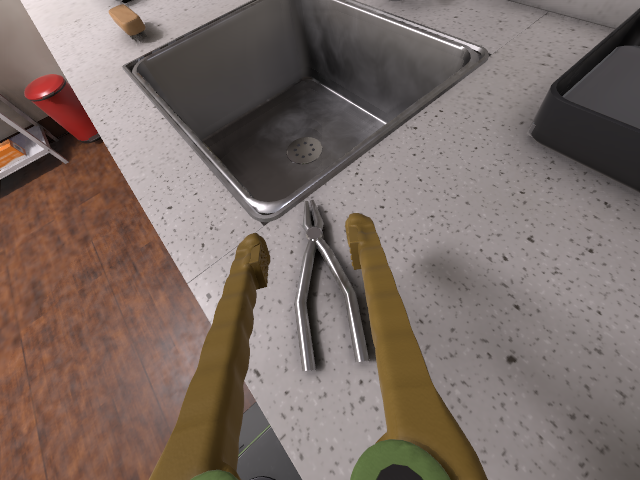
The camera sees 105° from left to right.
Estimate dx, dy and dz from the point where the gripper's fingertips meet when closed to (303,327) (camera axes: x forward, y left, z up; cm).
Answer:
(2.0, 0.4, -6.8)

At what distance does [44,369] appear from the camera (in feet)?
3.750

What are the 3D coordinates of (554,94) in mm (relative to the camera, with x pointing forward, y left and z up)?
(219, -208, 129)

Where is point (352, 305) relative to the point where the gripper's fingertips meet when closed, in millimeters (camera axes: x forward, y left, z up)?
(22, -35, -51)

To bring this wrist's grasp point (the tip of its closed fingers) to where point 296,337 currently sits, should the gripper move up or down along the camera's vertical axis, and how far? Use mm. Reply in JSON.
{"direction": "down", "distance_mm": 78}

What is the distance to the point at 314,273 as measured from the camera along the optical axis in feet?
0.730

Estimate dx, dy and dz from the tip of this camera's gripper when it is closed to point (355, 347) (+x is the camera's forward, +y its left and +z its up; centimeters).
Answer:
(1.0, -3.5, -7.9)

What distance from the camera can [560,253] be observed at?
20.6cm

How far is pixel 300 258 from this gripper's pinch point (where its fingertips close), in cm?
6.0

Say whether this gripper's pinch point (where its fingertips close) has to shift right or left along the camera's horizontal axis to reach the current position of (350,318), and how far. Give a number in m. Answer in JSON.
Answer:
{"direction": "right", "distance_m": 0.033}

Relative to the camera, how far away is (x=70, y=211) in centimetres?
157.4

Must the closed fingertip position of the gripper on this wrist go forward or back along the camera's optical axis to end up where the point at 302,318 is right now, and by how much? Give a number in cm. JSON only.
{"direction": "forward", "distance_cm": 2.3}

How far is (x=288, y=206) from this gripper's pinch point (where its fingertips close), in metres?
0.091

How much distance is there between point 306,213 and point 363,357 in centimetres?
13.4

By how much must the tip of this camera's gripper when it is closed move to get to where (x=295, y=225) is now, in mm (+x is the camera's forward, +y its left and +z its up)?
(74, 15, 15)

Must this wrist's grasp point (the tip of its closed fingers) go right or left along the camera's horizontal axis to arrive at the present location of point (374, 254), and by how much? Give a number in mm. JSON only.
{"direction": "right", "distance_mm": 36}

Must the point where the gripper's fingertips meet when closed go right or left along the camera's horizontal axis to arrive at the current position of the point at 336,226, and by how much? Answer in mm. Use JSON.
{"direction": "right", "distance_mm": 25}

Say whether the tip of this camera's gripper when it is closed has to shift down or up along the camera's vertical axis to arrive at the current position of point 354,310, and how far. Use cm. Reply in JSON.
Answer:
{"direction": "down", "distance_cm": 5.5}
